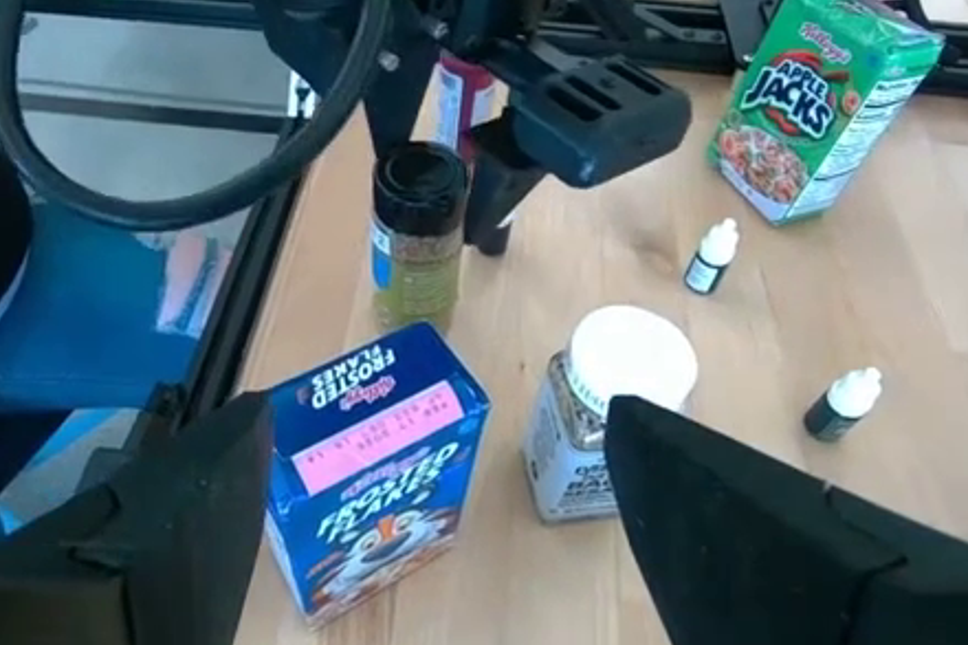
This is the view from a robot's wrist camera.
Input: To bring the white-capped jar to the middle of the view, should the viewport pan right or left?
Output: right
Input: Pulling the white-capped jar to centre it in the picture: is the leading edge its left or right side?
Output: left
